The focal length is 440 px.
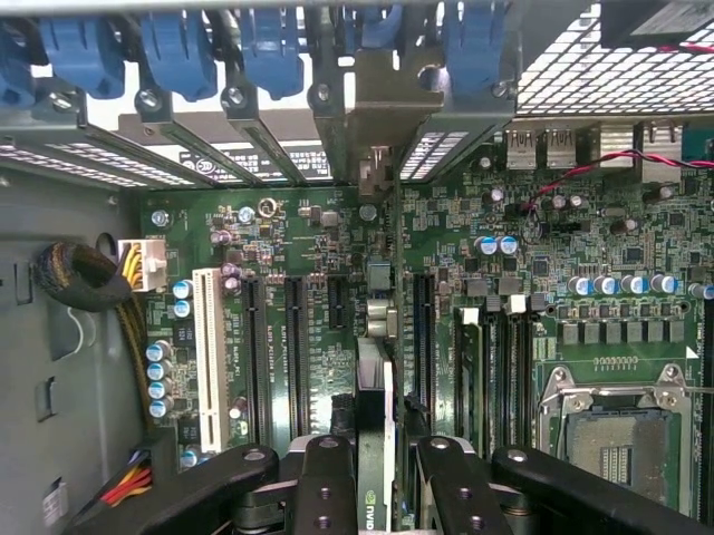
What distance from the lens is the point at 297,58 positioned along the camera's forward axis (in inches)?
3.62

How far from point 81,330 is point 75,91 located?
0.102 metres

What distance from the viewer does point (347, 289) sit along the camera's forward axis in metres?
0.213

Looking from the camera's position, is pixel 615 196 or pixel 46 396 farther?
pixel 615 196

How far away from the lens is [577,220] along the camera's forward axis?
211 millimetres

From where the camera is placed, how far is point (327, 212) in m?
0.211

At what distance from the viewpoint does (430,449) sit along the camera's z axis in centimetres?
10.3

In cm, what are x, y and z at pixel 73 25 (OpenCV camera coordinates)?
(-5.6, -4.9, 8.6)

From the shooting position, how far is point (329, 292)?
0.211 metres

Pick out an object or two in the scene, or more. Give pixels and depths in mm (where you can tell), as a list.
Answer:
- gpu (376, 390)
- green motherboard (301, 222): 213 mm

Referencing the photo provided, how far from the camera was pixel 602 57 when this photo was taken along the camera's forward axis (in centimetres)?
12.1

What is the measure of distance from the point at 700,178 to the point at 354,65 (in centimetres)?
20.2

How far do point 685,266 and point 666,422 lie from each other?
79 mm

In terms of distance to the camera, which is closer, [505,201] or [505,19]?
[505,19]

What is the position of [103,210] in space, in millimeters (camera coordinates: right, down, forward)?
(-112, -28, 193)

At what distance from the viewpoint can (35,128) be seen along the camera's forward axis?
103mm

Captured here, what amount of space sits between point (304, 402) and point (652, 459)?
0.177 m

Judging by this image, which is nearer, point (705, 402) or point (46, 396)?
point (46, 396)
